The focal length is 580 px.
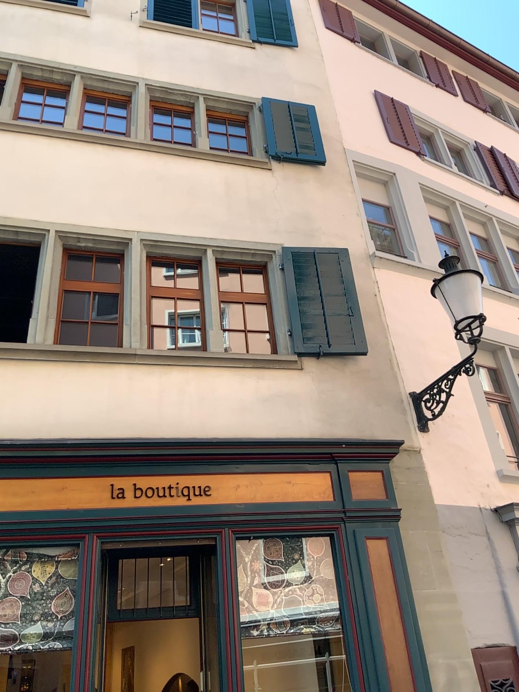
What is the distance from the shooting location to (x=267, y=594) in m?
4.59

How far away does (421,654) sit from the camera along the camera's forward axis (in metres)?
4.41

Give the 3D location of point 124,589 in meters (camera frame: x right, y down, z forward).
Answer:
(-1.04, 1.87, 4.41)

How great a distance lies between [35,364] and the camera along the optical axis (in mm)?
4957

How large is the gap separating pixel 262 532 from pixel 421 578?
1390 mm

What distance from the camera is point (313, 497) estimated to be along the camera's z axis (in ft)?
16.2

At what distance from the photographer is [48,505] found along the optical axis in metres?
4.42

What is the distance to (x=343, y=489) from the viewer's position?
4.97m

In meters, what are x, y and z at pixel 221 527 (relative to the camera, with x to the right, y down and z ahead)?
(-0.31, 1.46, 4.62)

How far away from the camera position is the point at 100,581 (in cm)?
429

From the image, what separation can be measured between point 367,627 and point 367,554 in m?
0.54

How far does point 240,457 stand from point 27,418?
179cm

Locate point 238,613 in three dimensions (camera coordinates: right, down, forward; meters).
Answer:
(-0.17, 2.03, 4.36)

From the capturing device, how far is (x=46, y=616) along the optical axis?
418cm

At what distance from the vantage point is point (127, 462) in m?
4.71
